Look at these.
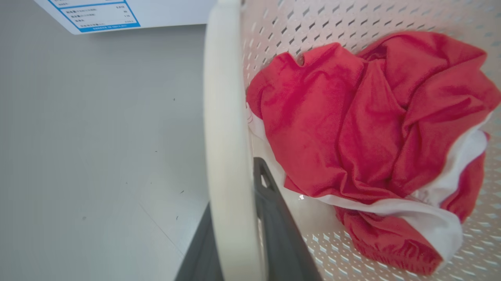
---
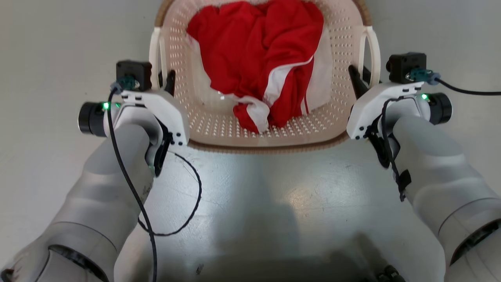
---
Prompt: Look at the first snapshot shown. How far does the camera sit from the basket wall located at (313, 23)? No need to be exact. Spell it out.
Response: six inches

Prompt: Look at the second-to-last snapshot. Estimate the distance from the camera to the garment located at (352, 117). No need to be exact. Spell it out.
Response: seven inches

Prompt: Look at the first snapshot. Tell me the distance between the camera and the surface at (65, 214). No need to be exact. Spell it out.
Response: seven inches

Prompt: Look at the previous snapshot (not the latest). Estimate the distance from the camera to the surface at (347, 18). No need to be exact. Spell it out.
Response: six inches

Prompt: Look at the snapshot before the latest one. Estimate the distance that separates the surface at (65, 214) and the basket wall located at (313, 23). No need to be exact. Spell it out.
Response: eleven inches

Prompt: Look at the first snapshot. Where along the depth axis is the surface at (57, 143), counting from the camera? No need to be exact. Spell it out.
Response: seven inches

